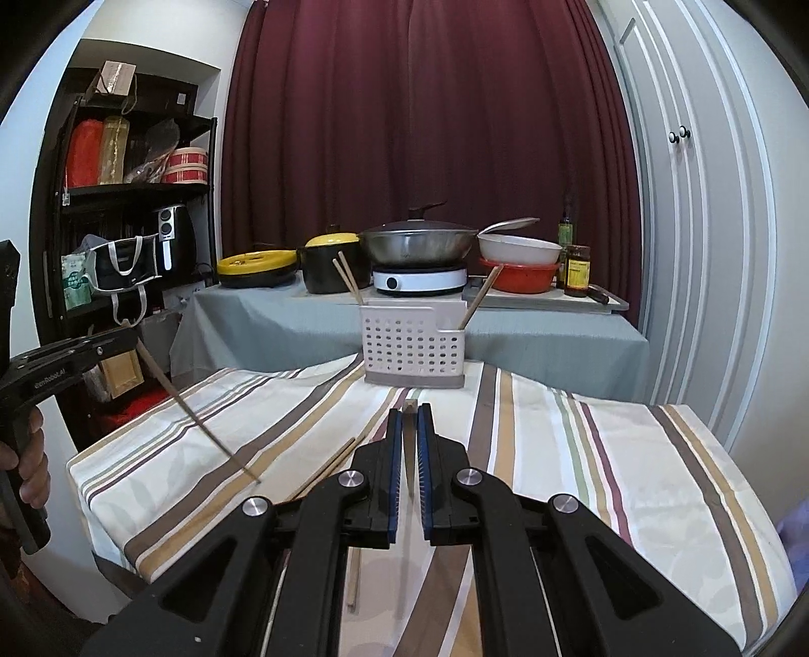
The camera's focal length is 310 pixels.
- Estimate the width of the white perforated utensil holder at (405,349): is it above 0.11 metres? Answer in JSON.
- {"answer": true}
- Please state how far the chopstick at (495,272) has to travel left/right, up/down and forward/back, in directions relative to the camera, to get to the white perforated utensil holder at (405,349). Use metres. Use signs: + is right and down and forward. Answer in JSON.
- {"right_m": -0.134, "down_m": 0.117, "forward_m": 0.106}
